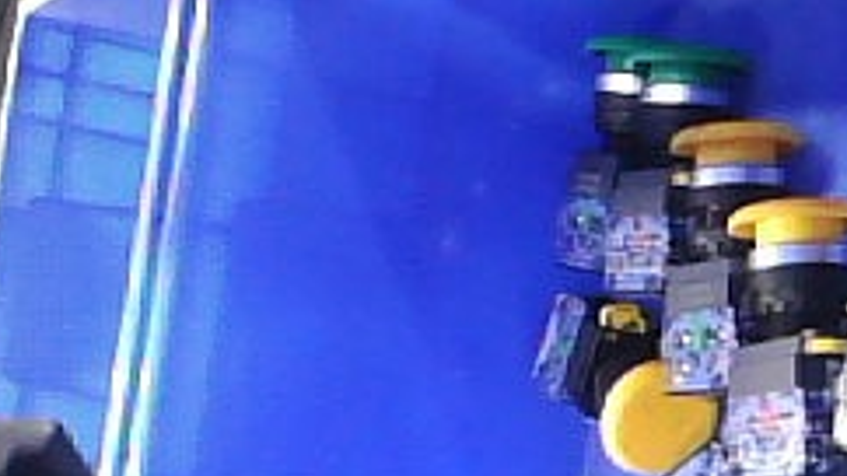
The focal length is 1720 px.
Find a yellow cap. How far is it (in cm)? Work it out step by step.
Position in the image: (656, 428)
Edge pixels: (616, 384), (688, 455)
Size in pixels = √((688 − 616)² + (455 − 384)²) = 101 px
Real size ≈ 3.2 cm
Depth = focal length × real size ÷ size in pixels = 1720 × 3.2 ÷ 101 = 54.5 cm
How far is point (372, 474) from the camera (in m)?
0.591
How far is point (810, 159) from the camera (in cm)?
49.3
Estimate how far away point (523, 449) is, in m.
0.611
